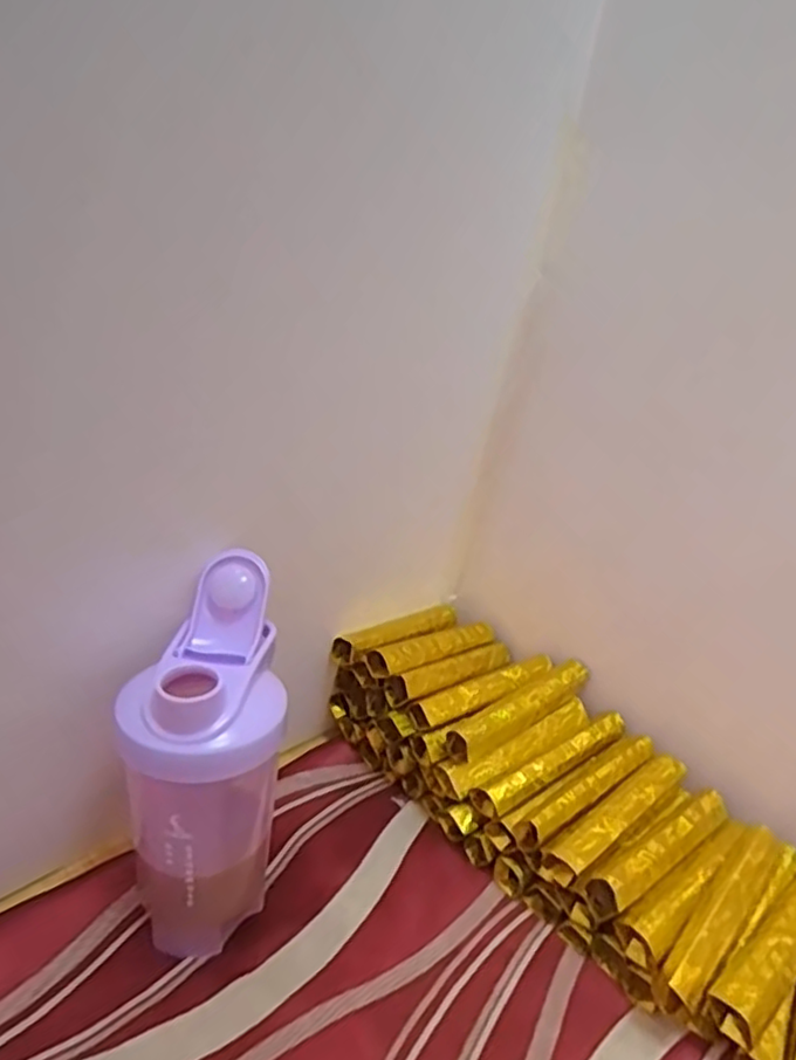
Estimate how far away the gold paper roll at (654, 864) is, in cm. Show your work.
Edges: (588, 907), (723, 802)
True size ≈ 10.7 cm
Apparent size = √((723 − 588)² + (907 − 802)²) = 171 px
Focal length ≈ 720 px
Distance from the camera = focal length × true size ÷ apparent size = 720 × 10.7 ÷ 171 = 45.1 cm
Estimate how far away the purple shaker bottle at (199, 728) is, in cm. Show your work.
Edges: (207, 564), (256, 912)
True size ≈ 19.8 cm
Apparent size = √((256 − 207)² + (912 − 564)²) = 351 px
Distance from the camera = focal length × true size ÷ apparent size = 720 × 19.8 ÷ 351 = 40.6 cm
